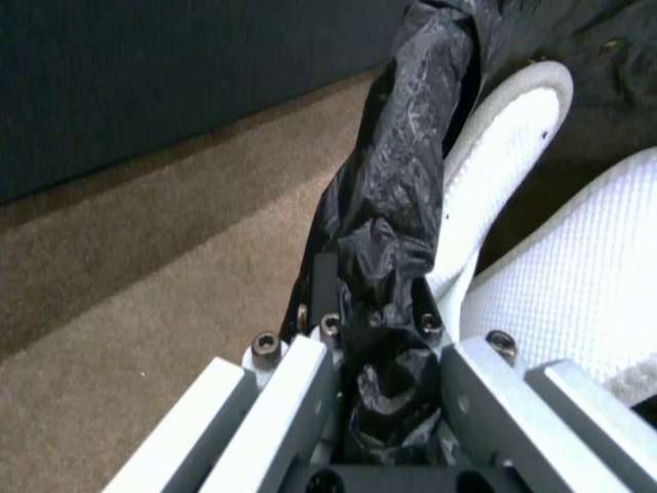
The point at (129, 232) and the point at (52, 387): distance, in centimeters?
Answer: 16.5 cm
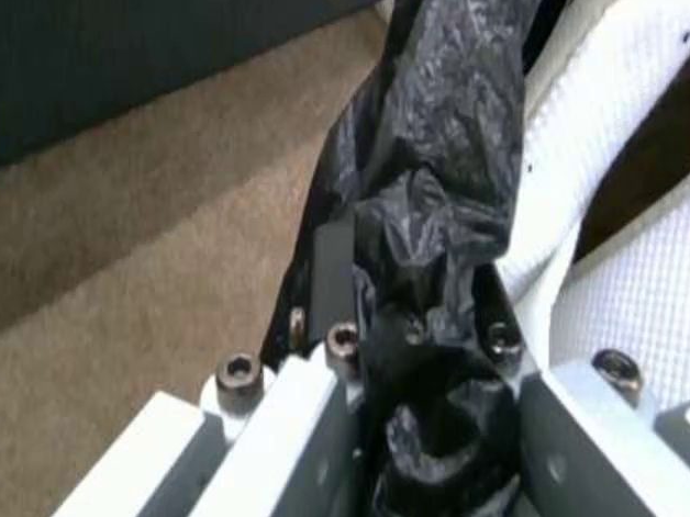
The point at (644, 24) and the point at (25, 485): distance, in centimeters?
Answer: 46.8 cm
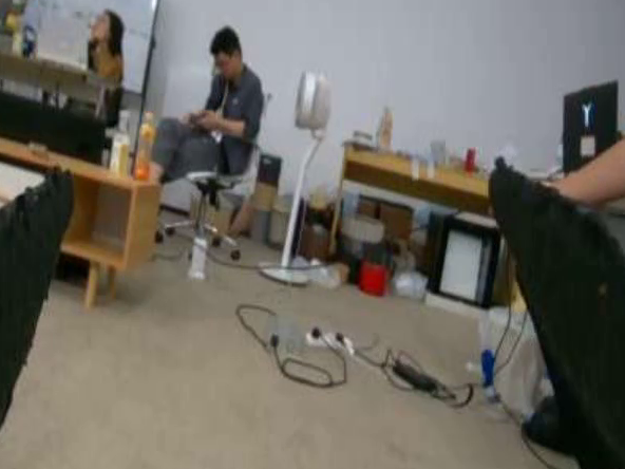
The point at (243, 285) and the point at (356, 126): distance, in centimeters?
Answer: 205.1 cm
